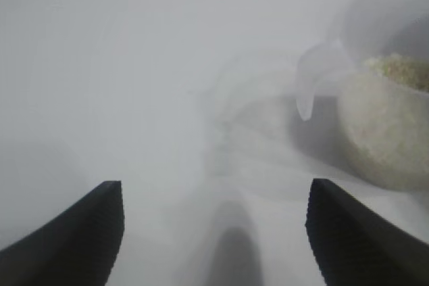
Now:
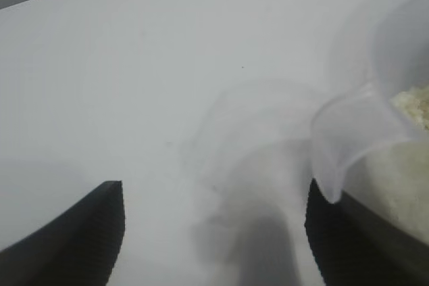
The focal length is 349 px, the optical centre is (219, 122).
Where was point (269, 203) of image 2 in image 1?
[265, 139]
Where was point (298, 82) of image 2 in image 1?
[296, 51]
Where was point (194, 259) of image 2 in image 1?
[205, 174]
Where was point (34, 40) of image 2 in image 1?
[69, 5]
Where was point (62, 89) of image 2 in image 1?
[96, 47]
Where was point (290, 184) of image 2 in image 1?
[283, 126]
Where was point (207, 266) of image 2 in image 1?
[215, 179]
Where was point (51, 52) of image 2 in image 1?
[85, 16]
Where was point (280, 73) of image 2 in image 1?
[281, 43]
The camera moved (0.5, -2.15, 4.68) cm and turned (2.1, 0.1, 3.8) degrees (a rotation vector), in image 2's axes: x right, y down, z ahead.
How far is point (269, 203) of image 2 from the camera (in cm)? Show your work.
Same point in image 1: (265, 139)
Lens distortion: small
Corrected for the turn = (265, 139) rotated by (-2.1, -0.1, -3.8) degrees = (266, 149)
Disparity in y = 149 - 203 = -54 px
Pixels from centre = 149 - 122 = 27 px
Depth = (focal length × move down - pixels from centre × move ahead) / disparity = (349 × (-2.15) - 27 × 4.68) / (-54) = (-750.35 - 126.36) / (-54) = -876.71 / (-54) = 16.2 cm
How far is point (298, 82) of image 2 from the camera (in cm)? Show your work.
Same point in image 1: (296, 51)
Lens distortion: small
Corrected for the turn = (296, 51) rotated by (-2.1, -0.1, -3.8) degrees = (290, 59)
Disparity in y = 59 - 82 = -23 px
Pixels from centre = 59 - 122 = -63 px
Depth = (focal length × move down - pixels from centre × move ahead) / disparity = (349 × (-2.15) - (-63) × 4.68) / (-23) = (-750.35 - (-294.84)) / (-23) = -455.51 / (-23) = 19.8 cm
